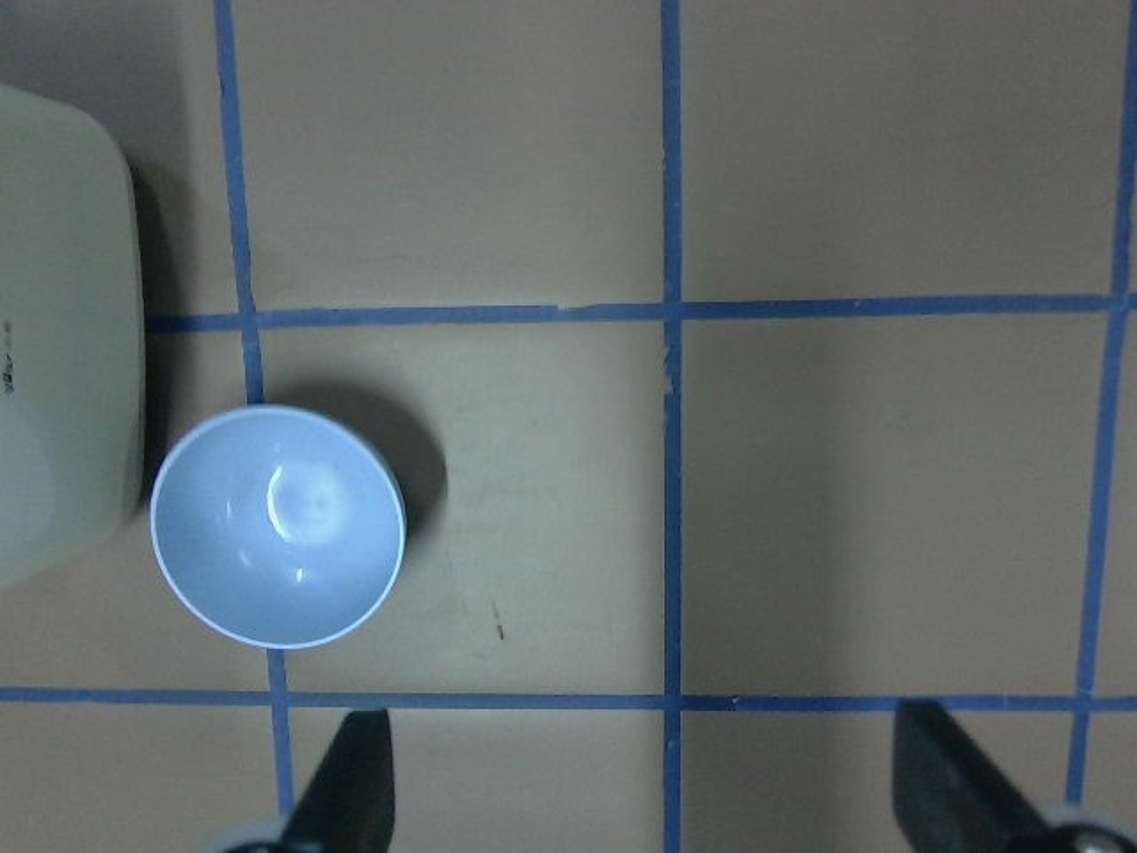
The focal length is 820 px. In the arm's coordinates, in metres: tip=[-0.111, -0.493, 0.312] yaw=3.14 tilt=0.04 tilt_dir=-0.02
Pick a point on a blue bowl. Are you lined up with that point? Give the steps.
Blue bowl: pixel (278, 516)
Where the gripper would land: (622, 466)
Offset right in the picture ≈ -0.206 m
Offset up in the picture ≈ -0.027 m
Picture right, in the arm's axes = (cos(yaw), sin(yaw)) = (cos(3.14), sin(3.14)) = (-1.000, 0.002)
Picture up, in the arm's axes = (-sin(yaw), cos(yaw)) = (-0.002, -1.000)
Move = offset right * picture right + offset up * picture up = -0.206 * (-1.000, 0.002) + (-0.027) * (-0.002, -1.000) = (0.206, 0.027) m
Target = tip + move = (-0.111, -0.493) + (0.206, 0.027) = (0.095, -0.466) m
Length of the move = sqrt(0.206^2 + 0.027^2) = 0.208 m
Lined up (within 0.02 m)? 0.208 >= 0.02, so no
